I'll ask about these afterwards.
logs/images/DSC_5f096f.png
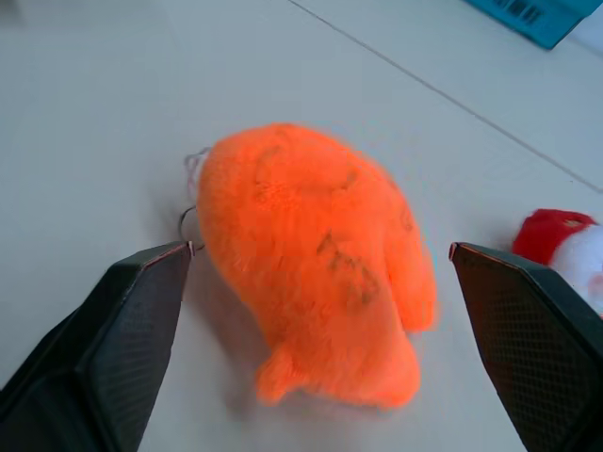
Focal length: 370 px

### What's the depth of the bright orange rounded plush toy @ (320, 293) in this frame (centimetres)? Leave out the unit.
10.6

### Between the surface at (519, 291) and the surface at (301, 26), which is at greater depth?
surface at (301, 26)

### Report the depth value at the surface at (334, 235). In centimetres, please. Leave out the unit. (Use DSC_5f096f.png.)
11.0

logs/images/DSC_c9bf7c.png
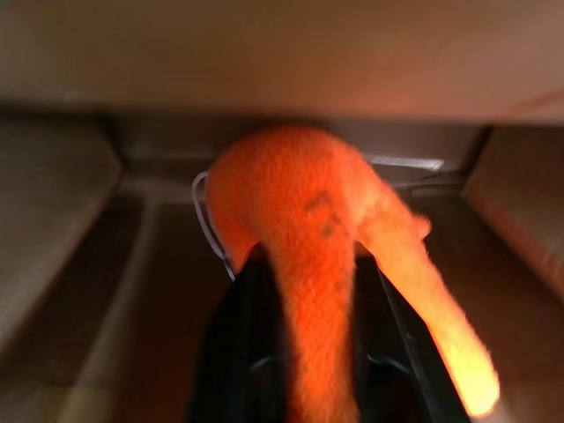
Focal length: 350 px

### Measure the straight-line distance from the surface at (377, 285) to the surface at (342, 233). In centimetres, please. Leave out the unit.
1.3

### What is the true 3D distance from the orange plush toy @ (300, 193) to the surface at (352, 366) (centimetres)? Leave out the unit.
4.0

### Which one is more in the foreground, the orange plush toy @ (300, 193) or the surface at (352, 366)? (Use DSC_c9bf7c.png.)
surface at (352, 366)

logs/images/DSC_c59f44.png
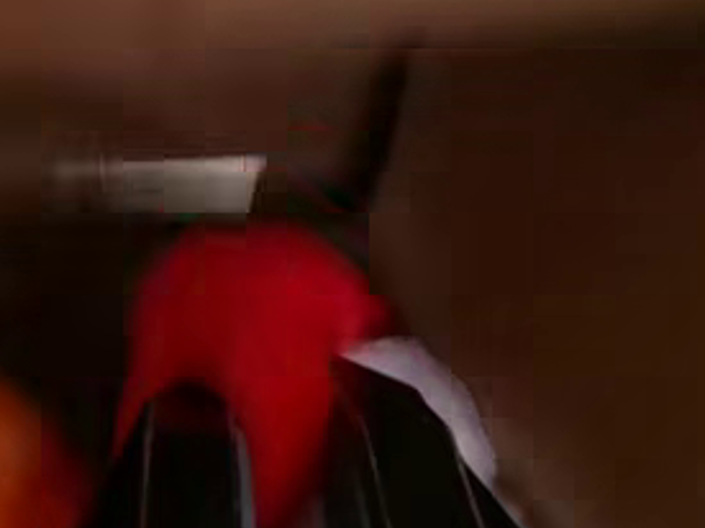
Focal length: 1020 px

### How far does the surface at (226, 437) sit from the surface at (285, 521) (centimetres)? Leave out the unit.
1.0

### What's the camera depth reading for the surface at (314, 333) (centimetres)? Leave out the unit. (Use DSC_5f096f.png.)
10.5

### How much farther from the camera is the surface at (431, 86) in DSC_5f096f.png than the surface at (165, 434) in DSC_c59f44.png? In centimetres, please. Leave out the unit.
23.9

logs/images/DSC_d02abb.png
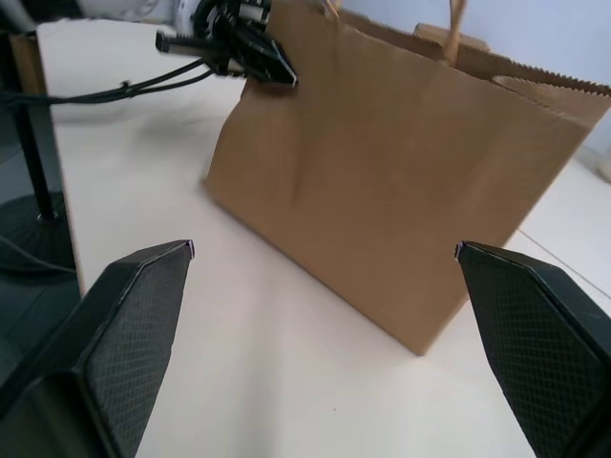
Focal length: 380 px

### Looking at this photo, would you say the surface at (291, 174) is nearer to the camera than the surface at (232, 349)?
no

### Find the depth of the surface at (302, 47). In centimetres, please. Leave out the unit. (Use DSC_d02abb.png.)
23.7

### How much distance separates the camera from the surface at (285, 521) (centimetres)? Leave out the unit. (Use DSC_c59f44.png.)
8.5

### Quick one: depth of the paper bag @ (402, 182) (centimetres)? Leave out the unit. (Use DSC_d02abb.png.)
21.3

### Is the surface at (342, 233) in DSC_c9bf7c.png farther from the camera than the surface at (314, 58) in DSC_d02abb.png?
no

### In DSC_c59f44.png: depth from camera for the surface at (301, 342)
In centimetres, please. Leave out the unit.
9.6

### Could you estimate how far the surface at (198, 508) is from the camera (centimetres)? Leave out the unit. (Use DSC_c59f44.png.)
7.0

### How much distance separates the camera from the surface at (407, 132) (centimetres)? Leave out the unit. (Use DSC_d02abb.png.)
20.6

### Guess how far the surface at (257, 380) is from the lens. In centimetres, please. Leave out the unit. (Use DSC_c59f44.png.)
9.1

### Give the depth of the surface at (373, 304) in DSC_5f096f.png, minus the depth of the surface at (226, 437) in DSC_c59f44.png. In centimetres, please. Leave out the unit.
2.5

